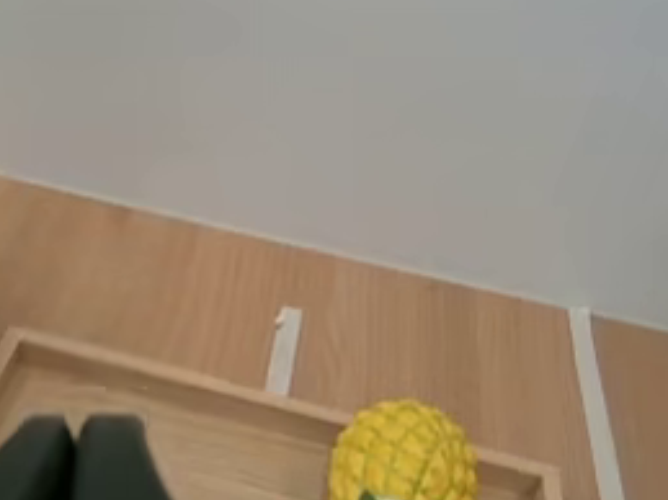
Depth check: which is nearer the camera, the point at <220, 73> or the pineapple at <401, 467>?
The pineapple at <401, 467>.
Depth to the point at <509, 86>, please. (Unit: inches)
20.8 in.
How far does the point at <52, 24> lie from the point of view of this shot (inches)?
20.9 in.
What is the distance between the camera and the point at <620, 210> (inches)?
22.3 in.
